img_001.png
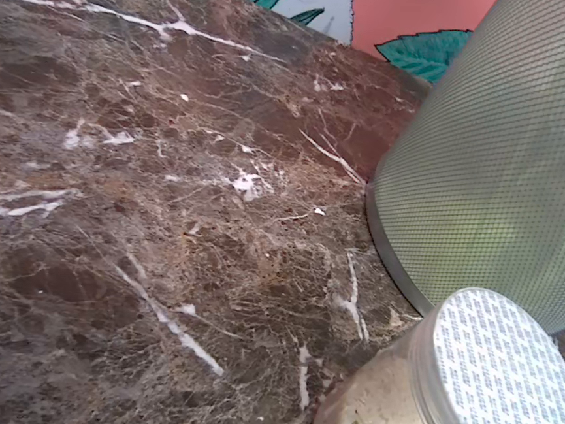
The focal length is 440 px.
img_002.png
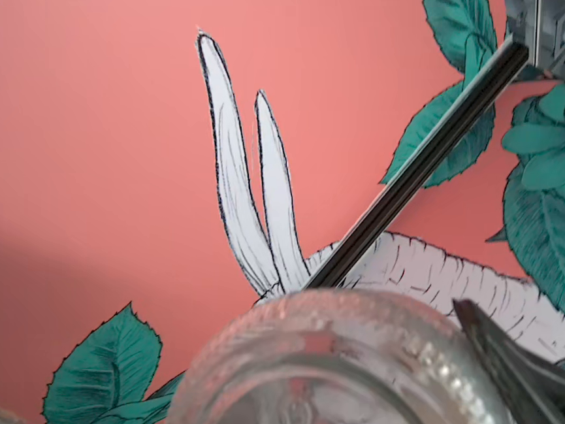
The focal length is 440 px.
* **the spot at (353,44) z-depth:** 58cm
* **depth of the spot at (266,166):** 60cm
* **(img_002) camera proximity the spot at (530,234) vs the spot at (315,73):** The spot at (315,73)
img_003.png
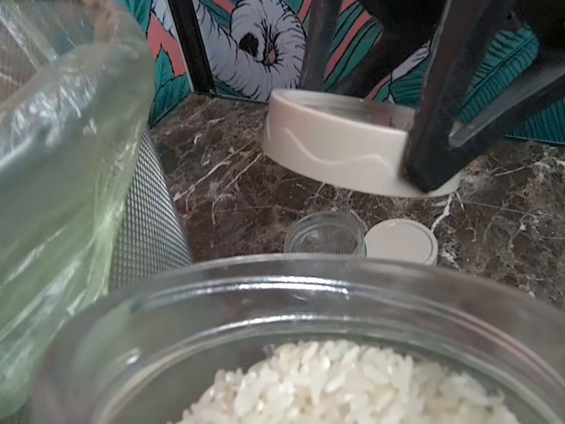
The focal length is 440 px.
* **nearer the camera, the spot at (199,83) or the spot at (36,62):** The spot at (36,62)
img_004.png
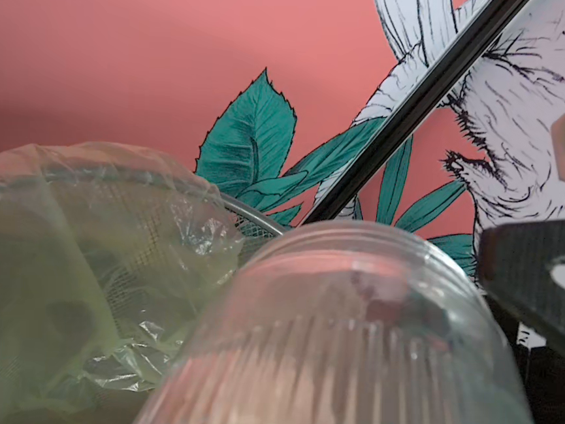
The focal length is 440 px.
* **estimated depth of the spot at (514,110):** 63cm
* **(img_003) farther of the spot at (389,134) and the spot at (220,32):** The spot at (220,32)
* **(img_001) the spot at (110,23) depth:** 38cm
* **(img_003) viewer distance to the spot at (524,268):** 43cm
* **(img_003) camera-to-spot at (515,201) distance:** 50cm
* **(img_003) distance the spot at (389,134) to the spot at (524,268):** 37cm
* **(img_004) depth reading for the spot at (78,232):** 21cm
